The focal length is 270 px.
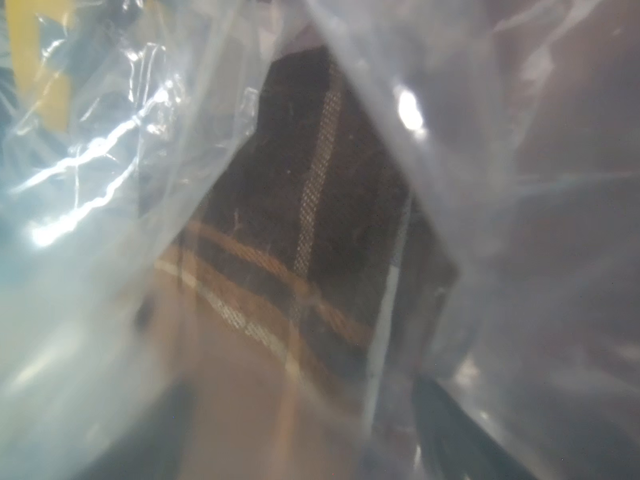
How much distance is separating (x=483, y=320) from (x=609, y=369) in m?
0.03

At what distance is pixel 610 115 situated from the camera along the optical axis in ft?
0.31

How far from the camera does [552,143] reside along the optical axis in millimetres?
103

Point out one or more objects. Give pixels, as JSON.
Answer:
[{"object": "brown plaid blanket", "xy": [297, 187]}]

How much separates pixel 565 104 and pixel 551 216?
0.04 meters

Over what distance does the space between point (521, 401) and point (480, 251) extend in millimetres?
52

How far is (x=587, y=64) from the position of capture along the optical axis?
9.8 centimetres

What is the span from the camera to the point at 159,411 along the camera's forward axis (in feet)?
0.24

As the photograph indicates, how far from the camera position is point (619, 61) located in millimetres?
93

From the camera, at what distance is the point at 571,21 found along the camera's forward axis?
3.98 inches

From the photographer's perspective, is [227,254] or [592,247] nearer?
[592,247]

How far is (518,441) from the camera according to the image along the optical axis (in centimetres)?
10.4

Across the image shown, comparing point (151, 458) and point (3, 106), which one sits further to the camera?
point (3, 106)

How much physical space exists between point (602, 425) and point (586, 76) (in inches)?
4.16

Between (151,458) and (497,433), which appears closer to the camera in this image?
(151,458)

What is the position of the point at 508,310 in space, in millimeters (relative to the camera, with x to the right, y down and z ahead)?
(71, 25, 109)

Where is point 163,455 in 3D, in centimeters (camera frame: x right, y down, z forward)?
(-4.5, 5.8, 7.5)

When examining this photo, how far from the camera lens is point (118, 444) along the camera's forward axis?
0.204ft
